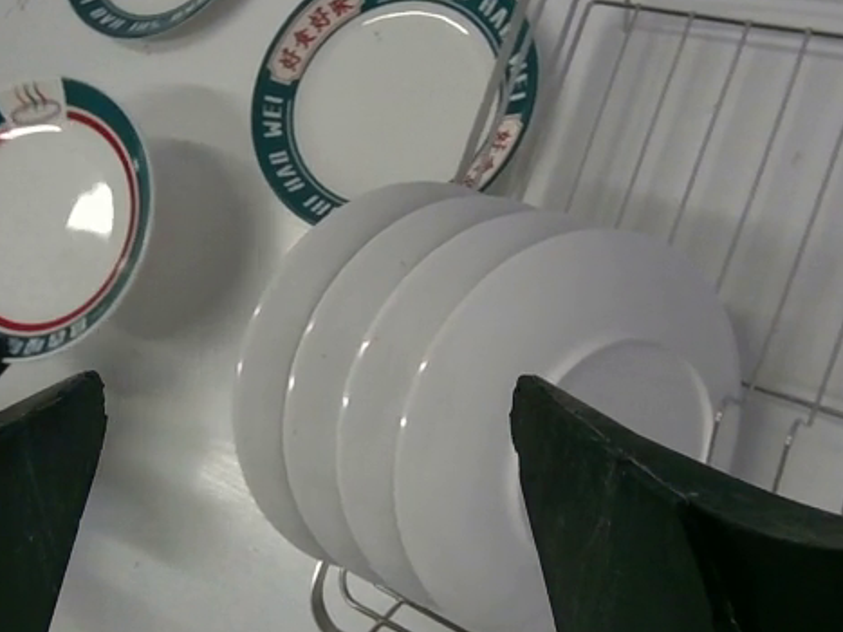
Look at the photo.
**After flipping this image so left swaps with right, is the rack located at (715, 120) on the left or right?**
left

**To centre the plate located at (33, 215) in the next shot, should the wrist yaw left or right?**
left

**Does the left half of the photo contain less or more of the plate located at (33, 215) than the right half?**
more

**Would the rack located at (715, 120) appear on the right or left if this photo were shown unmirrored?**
right

